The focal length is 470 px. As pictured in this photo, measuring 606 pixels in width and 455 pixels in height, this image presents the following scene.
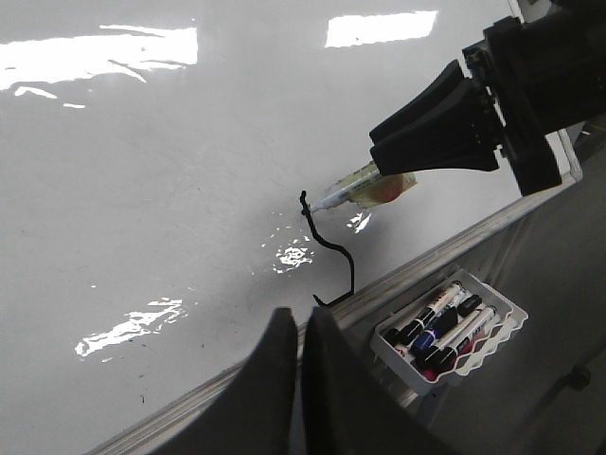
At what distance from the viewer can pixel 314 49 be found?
15.17 inches

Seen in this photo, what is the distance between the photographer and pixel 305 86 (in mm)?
372

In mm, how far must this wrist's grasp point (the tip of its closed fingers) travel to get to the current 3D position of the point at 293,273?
216

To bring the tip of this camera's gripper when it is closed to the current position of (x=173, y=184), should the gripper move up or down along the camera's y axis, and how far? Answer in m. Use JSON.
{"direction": "up", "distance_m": 0.048}

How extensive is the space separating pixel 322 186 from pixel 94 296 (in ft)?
0.59

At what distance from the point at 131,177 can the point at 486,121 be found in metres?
0.20

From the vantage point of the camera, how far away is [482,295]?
632 millimetres

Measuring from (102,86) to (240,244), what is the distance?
12.6 cm

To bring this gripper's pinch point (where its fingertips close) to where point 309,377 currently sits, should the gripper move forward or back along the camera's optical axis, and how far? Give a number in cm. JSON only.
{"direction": "back", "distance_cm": 2.3}

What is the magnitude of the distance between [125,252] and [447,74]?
21.9 cm

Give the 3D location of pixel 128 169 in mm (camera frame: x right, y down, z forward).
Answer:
(-103, -23, 276)

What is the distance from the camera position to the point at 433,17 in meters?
0.49

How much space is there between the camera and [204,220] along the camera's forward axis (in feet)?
0.98

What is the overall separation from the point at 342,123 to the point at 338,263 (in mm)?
117

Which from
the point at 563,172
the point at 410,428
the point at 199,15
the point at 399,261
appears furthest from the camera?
the point at 563,172

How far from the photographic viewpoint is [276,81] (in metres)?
0.35

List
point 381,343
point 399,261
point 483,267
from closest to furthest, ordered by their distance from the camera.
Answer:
point 399,261, point 381,343, point 483,267

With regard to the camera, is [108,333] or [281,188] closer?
[108,333]

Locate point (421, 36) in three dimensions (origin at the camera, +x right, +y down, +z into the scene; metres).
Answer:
(0.120, -0.175, 0.478)

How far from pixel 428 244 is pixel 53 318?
305mm

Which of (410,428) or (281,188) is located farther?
(281,188)

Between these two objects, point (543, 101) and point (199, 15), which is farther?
point (199, 15)

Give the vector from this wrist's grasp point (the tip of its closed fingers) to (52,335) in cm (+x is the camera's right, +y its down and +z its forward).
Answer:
(-12.6, 3.0, 12.1)

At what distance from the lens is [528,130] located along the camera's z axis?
0.23m

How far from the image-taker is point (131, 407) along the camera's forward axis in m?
0.25

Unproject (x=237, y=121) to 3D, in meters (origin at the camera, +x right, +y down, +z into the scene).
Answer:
(-0.047, -0.061, 0.327)

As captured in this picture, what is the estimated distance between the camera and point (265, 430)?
0.212ft
